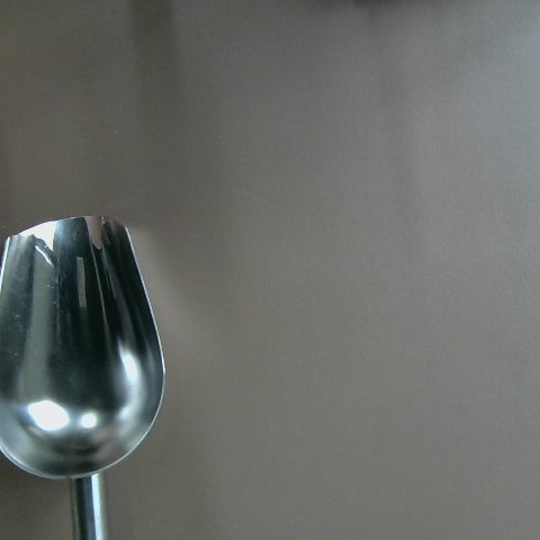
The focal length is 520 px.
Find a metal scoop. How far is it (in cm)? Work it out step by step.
Location: (73, 385)
Opposite edges: (62, 477), (93, 216)
Size in the image = √((93 − 62)² + (477 − 216)²) = 263 px
Actual size ≈ 14.8 cm
Distance from the camera = focal length × actual size ÷ size in the image = 520 × 14.8 ÷ 263 = 29.3 cm
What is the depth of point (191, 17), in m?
0.333
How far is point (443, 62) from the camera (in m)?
0.345
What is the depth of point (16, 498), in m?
0.319
